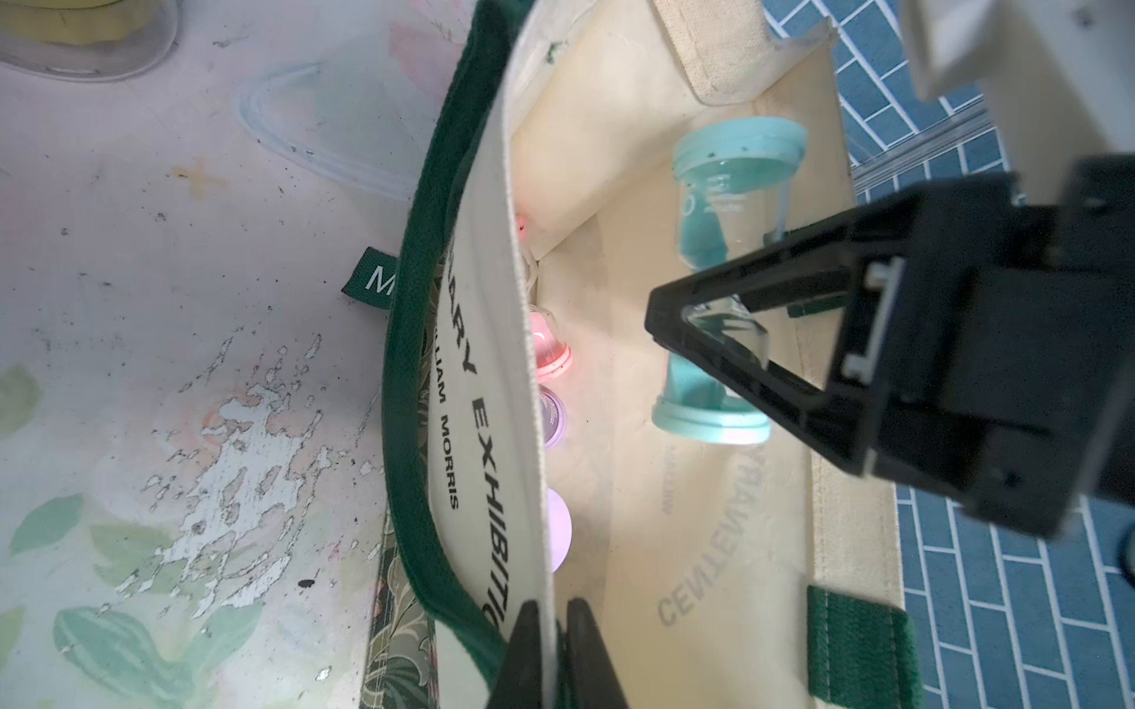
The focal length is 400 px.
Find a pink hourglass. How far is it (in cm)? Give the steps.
Pixel: (551, 350)
Edge pixels: (548, 315), (556, 376)
Size in the image = √((556 - 548)² + (376 - 315)²) = 62 px
Actual size ≈ 4.1 cm
Depth = focal length · actual size / size in the image = 400 · 4.1 / 62 = 26.5 cm
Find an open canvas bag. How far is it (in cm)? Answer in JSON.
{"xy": [646, 152], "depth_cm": 18.7}
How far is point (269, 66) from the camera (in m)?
0.260
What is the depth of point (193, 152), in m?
0.231
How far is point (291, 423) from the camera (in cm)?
23.7
